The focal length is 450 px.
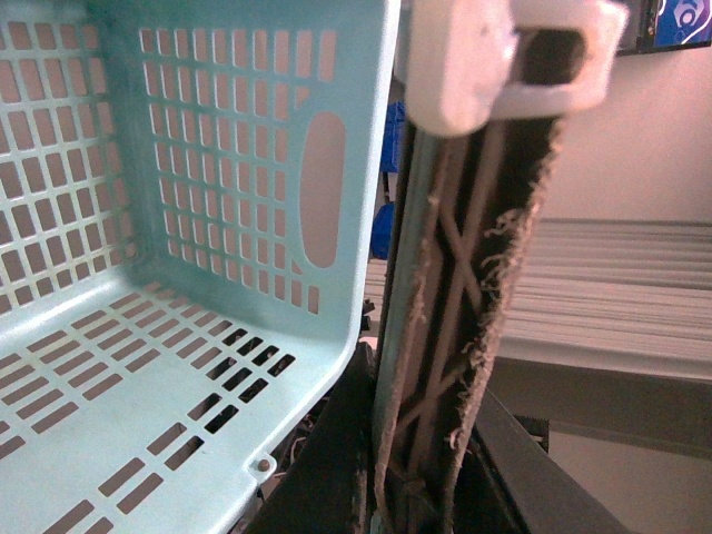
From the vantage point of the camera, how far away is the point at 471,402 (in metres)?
0.064

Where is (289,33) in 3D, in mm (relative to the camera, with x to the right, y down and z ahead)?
(-37, -136, 250)

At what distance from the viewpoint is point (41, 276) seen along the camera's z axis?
1.006ft

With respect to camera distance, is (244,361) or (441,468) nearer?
(441,468)

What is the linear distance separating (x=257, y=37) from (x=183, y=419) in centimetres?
23.8

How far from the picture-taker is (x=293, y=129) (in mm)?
275

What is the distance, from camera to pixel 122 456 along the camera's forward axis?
25.3cm

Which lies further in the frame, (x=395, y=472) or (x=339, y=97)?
(x=339, y=97)

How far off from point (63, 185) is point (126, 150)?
0.052 metres

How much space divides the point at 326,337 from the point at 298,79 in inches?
6.83

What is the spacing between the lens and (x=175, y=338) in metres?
0.330

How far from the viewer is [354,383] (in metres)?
0.079

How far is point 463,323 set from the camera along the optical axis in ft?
0.207

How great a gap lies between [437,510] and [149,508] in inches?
8.37

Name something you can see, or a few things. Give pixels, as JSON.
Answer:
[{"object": "white fitting", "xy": [490, 56]}]

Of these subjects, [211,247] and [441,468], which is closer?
[441,468]

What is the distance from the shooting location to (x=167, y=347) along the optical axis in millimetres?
323

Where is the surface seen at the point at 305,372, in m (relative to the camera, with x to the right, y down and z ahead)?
(-0.034, 0.067, 0.302)
